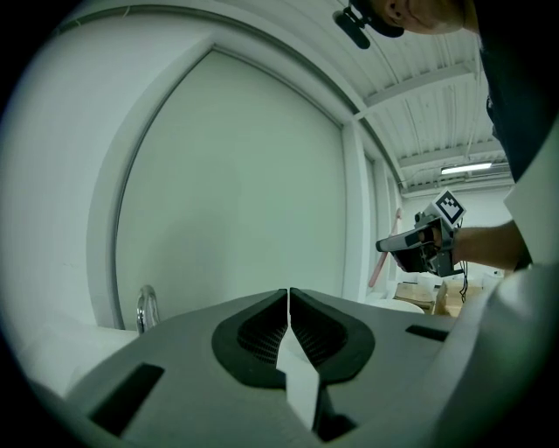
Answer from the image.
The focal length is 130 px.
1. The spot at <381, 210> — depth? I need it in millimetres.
1723 millimetres
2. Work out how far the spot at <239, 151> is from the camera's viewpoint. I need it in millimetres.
616 millimetres
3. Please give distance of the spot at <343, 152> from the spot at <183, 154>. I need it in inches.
57.6 inches
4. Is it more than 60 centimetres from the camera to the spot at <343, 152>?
yep
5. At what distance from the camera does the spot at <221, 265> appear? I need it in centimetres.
54.1 centimetres
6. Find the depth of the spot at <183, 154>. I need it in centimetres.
46.2 centimetres
